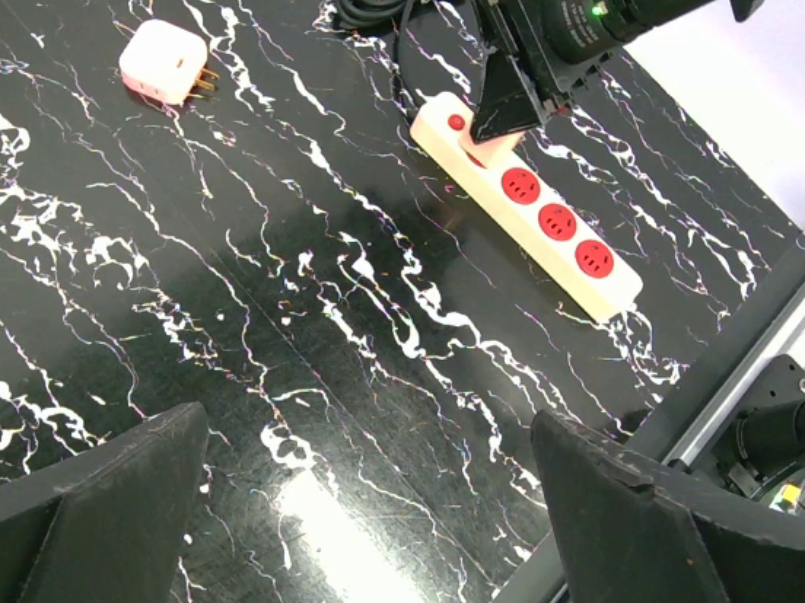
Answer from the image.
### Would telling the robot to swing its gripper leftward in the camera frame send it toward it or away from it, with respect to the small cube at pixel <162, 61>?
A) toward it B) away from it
A

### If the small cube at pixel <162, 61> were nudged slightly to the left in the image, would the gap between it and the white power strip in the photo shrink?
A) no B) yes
A

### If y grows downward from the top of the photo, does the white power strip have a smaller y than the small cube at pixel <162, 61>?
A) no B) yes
A

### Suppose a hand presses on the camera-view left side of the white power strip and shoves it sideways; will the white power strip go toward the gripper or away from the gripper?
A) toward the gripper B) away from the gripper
B

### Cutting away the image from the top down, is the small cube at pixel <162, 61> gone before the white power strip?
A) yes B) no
A

